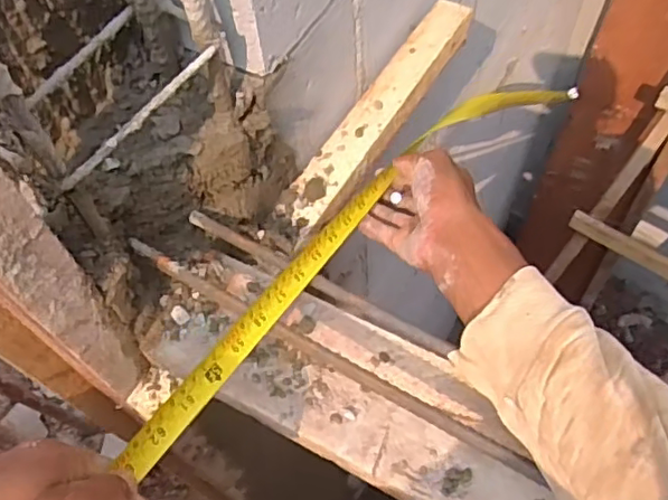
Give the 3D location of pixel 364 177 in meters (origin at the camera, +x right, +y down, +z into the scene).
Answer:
(0.028, -0.066, 0.596)

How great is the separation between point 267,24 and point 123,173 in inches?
5.62

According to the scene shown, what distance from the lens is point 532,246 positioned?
2.070 metres

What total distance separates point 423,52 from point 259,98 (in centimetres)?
23.4

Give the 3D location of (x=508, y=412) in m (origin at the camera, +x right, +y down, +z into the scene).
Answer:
(0.101, 0.094, 0.375)

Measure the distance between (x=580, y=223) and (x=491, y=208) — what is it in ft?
1.882

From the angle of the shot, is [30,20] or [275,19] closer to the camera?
[30,20]

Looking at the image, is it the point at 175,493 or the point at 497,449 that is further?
the point at 175,493

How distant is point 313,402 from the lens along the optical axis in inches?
17.38

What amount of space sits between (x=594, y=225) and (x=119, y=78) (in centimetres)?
138.6

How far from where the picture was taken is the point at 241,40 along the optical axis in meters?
0.447

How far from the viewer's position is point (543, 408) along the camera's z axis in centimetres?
35.4

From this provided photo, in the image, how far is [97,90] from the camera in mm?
470

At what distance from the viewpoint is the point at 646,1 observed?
1529mm

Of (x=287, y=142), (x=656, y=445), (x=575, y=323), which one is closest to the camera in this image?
(x=656, y=445)

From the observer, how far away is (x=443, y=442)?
0.419m

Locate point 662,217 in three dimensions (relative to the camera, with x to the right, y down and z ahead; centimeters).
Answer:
(114.7, -11.3, 227.3)

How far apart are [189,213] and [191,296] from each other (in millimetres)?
65

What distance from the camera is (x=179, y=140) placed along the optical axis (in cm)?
46.4

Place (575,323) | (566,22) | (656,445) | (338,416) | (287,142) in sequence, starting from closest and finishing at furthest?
(656,445) → (575,323) → (338,416) → (287,142) → (566,22)

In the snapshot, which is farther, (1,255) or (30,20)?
(30,20)

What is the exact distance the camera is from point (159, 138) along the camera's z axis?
1.531 ft

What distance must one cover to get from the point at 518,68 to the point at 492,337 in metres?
1.670
